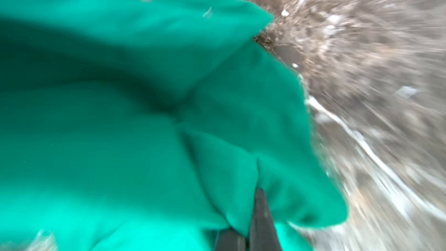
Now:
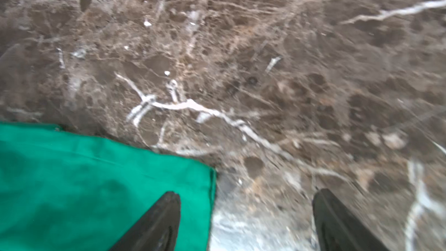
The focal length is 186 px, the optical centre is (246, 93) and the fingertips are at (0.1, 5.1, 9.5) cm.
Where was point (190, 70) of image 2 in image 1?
[319, 70]
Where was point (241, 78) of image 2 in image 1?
[369, 95]
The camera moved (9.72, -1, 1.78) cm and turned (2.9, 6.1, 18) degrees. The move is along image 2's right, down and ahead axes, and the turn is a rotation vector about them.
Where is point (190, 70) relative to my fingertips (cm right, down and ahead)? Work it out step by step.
Match in image 1: (319, 70)
Lens distortion: small
With the camera's turn undone = (319, 70) rotated by (-2.9, -6.1, -18) degrees = (288, 62)
Disparity in x = 288 - 190 = 98 px
Pixels from centre = 288 - 246 = 42 px
Depth = (focal length · move right - pixels from centre · move ahead) / disparity = (186 · 9.72 - 42 · 1.78) / 98 = (1807.92 - 74.76) / 98 = 1733.16 / 98 = 17.7 cm
Right of the camera = (x - centre x) · depth / focal length = (190 - 246) · 17.7 / 186 = -5.3 cm
Down from the camera = (y - centre y) · depth / focal length = (70 - 93) · 17.7 / 186 = -2.2 cm
From the fingertips = (right, down, depth) - fingertips = (-5.3, -2.2, 17.7) - (0.1, 5.1, 9.5) = (-5.4, -7.3, 8.2) cm
Between the fingers? no
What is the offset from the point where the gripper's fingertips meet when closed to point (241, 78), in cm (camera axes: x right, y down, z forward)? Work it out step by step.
Match in image 1: (369, 95)
Lens distortion: small
With the camera's turn undone = (369, 95) rotated by (-2.9, -6.1, -18) degrees = (339, 71)
Disparity in x = 339 - 241 = 98 px
Pixels from centre = 339 - 246 = 93 px
Depth = (focal length · move right - pixels from centre · move ahead) / disparity = (186 · 9.72 - 93 · 1.78) / 98 = (1807.92 - 165.54) / 98 = 1642.38 / 98 = 16.8 cm
Right of the camera ≈ -0.5 cm
Down from the camera ≈ -1.2 cm
From the fingertips = (right, down, depth) - fingertips = (-0.5, -1.2, 16.8) - (0.1, 5.1, 9.5) = (-0.6, -6.3, 7.3) cm
Between the fingers? no
